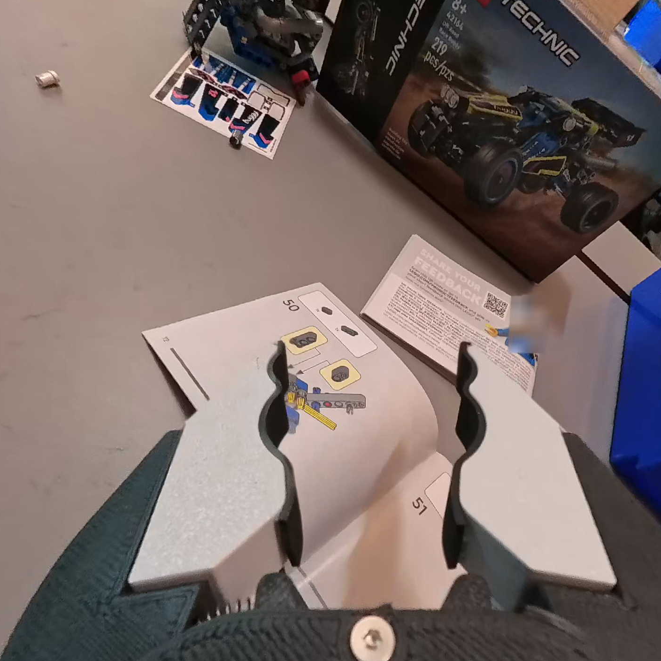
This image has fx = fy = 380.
1. Quick one: depth of the surface at (313, 307)? [centimetres]
22.5 cm
2. What's the camera depth reading for the surface at (72, 282)? [centimetres]
19.0 cm
3. The surface at (234, 587): less than 10 cm from camera? (Y/N)
Y
